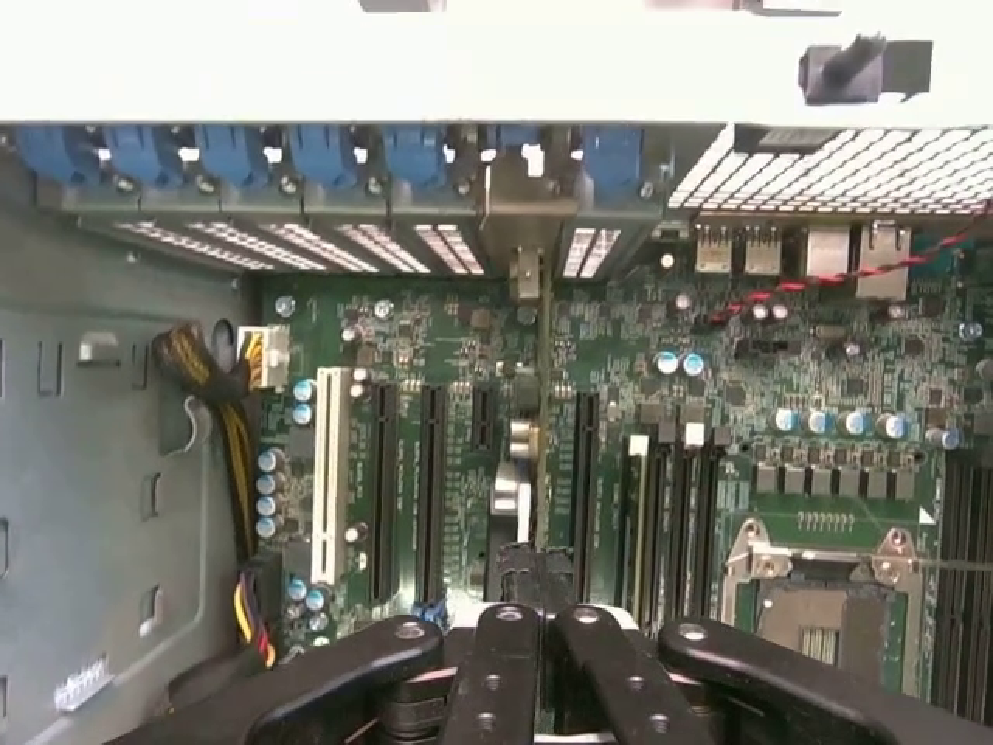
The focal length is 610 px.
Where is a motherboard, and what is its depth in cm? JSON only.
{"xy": [739, 466], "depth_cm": 24.1}
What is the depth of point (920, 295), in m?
0.234
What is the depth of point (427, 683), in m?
0.094
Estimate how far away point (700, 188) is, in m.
0.181
